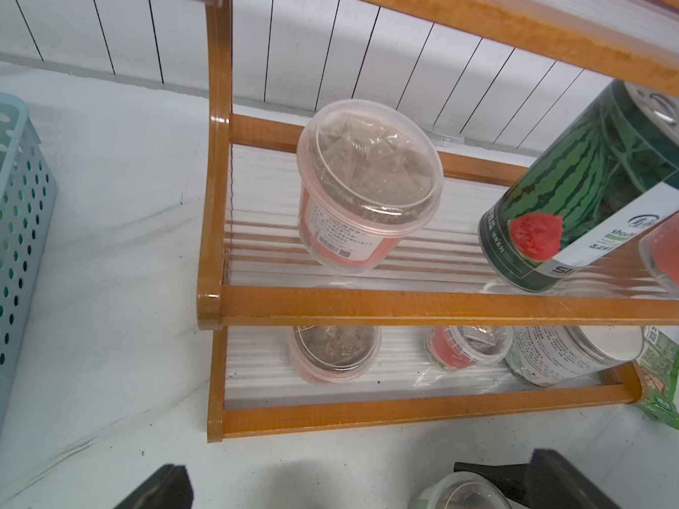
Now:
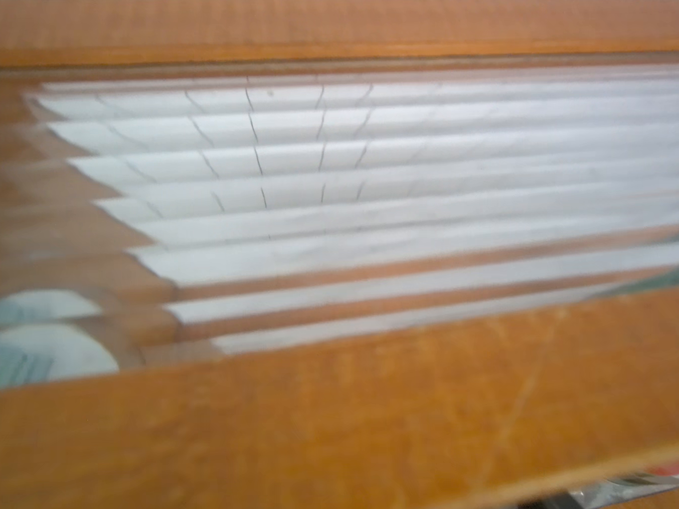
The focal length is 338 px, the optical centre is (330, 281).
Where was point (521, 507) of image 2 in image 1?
on the gripper
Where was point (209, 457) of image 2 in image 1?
moved
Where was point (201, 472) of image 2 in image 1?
moved
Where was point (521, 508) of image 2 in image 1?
on the gripper
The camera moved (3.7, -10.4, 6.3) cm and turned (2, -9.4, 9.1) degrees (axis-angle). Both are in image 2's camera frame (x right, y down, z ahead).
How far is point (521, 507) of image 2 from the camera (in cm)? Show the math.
In image 1: it moves with the camera, so can't triangulate
Estimated depth ≈ 7.5 cm
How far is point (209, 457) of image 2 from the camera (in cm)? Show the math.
In image 1: it moved, so can't triangulate
Estimated depth ≈ 7.7 cm
